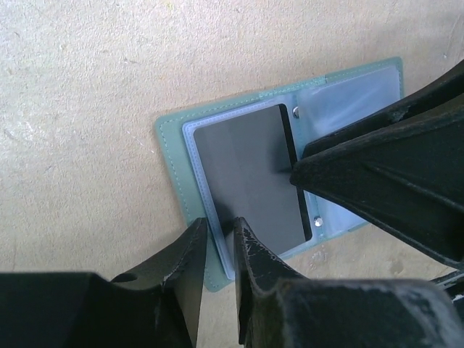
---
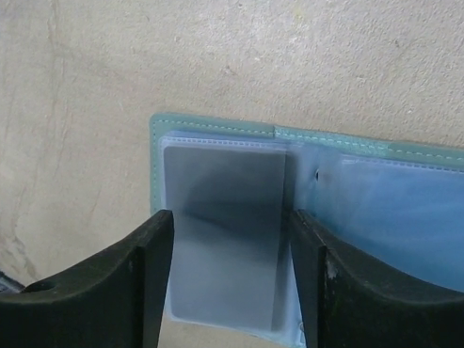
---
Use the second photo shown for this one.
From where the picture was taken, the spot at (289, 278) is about 159 mm away.
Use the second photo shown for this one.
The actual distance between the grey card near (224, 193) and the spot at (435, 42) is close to 92 mm.
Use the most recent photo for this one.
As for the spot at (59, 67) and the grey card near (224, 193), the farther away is the spot at (59, 67).
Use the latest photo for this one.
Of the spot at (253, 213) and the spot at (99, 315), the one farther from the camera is the spot at (253, 213).
